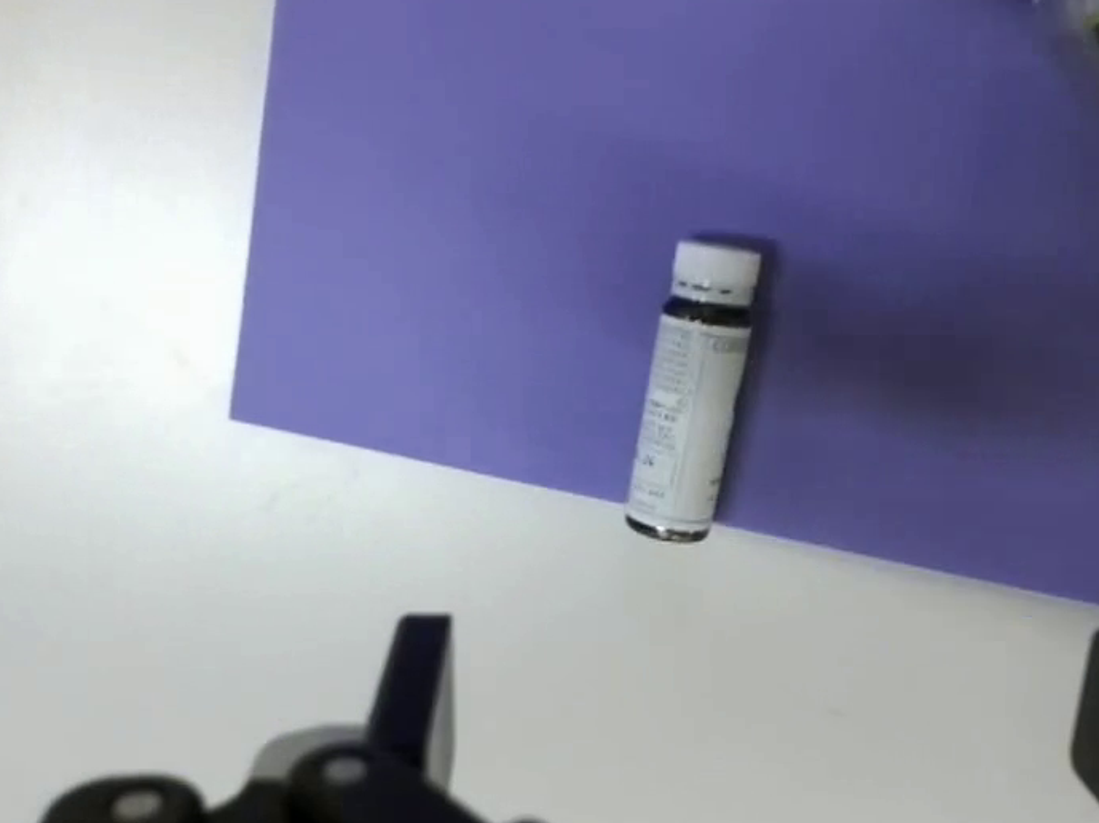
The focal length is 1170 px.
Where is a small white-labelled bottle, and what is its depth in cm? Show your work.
Location: (689, 407)
Opposite edges: (667, 541), (721, 243)
Size in pixels = √((721 − 667)² + (541 − 243)²) = 303 px
True size ≈ 8.1 cm
Depth = focal length × true size ÷ size in pixels = 1170 × 8.1 ÷ 303 = 31.3 cm
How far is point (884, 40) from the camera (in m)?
0.302
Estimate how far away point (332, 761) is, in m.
0.115
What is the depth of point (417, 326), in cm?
32.4
